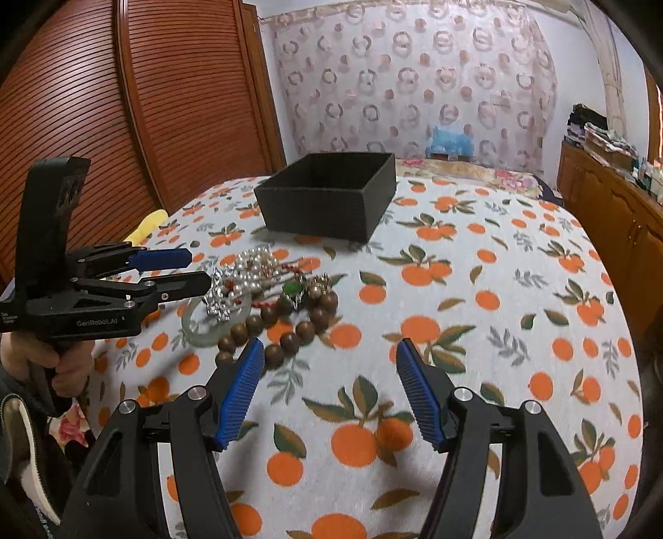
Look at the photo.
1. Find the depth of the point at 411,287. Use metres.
0.198 m
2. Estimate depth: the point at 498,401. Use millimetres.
116 mm
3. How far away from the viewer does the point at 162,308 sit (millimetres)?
227 mm
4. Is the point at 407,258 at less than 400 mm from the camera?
yep
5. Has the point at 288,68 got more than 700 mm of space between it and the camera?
yep
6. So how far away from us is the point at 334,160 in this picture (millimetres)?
326 mm
